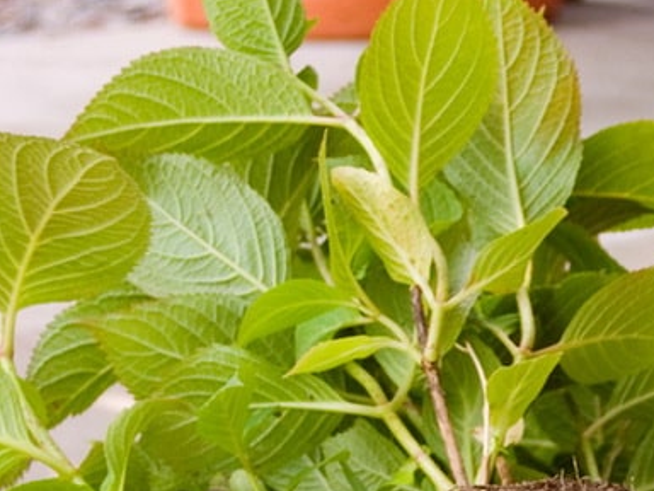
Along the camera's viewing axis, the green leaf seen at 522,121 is 110.1 cm out.
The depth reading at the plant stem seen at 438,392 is 106.2 cm.
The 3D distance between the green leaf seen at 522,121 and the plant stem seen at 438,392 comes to 12.2 cm.
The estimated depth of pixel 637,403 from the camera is 110.3 cm.
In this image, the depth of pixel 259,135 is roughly 111.0 cm.
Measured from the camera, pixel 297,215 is 116.0 cm away.
